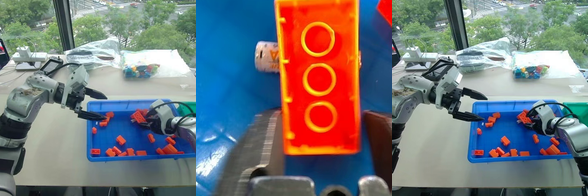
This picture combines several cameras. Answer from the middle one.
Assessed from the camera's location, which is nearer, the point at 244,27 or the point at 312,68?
the point at 312,68

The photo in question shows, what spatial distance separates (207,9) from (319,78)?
0.244ft

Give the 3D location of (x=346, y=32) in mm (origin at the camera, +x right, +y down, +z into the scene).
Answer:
(20, -25, 91)

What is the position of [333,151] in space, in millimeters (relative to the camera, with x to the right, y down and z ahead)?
(16, 21, 92)

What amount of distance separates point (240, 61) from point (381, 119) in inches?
2.84

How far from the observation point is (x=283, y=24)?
95 millimetres

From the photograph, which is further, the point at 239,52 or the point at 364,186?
the point at 239,52

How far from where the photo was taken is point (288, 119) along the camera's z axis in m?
0.10

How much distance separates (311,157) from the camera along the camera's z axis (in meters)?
0.11

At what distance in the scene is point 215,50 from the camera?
12.1cm

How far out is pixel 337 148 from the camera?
0.09 meters

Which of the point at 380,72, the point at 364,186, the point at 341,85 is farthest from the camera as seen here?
the point at 380,72

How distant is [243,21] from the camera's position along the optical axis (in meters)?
0.12

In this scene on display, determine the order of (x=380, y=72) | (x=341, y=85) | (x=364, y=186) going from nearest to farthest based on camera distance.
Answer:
(x=364, y=186)
(x=341, y=85)
(x=380, y=72)

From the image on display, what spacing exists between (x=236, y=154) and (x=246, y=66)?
0.06 m

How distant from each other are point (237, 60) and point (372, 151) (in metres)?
0.08

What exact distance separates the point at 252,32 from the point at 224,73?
0.082 feet

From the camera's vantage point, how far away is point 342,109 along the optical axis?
93 millimetres

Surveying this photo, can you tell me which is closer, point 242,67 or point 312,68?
point 312,68

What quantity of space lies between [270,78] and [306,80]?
29 millimetres

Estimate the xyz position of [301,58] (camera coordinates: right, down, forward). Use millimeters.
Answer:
(3, -15, 94)

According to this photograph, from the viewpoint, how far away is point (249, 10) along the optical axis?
126 millimetres

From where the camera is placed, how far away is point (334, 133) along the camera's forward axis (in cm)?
9.3
